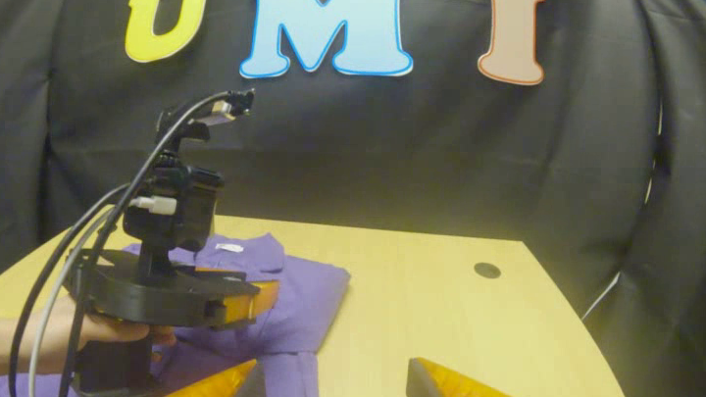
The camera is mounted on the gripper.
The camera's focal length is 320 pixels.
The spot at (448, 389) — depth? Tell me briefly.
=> Along the camera's viewing axis, the spot at (448, 389) is 10.1 cm out.
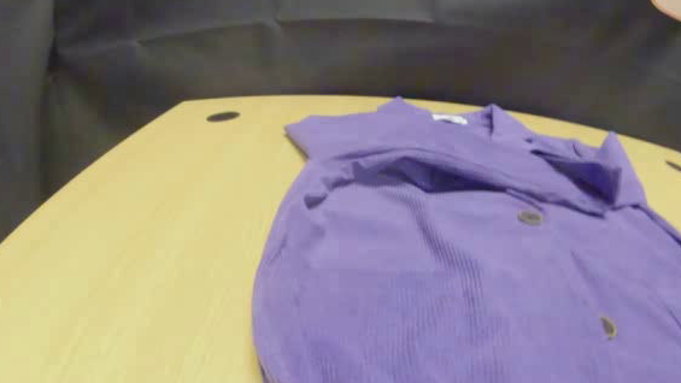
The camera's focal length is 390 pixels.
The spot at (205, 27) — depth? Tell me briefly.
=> Along the camera's viewing axis, the spot at (205, 27) is 78.9 cm out.
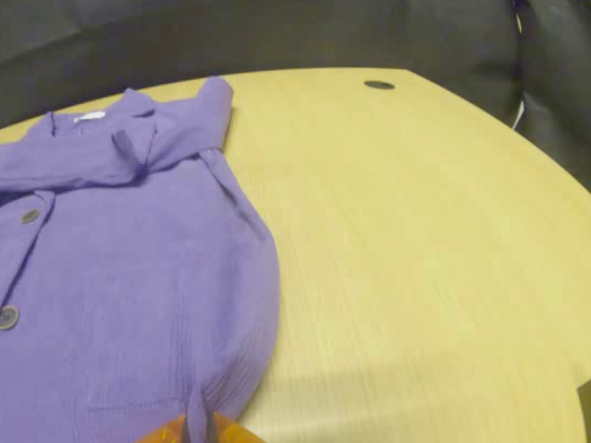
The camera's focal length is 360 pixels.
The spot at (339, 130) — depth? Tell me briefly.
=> Along the camera's viewing axis, the spot at (339, 130) is 39.8 cm out.
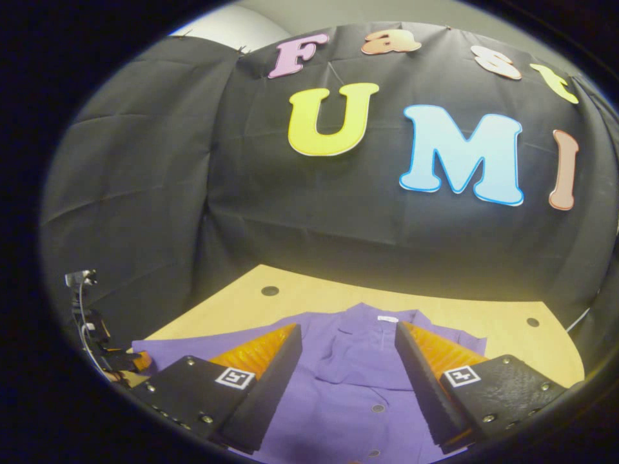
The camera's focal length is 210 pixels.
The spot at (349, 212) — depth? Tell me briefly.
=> Along the camera's viewing axis, the spot at (349, 212) is 58.4 cm out.
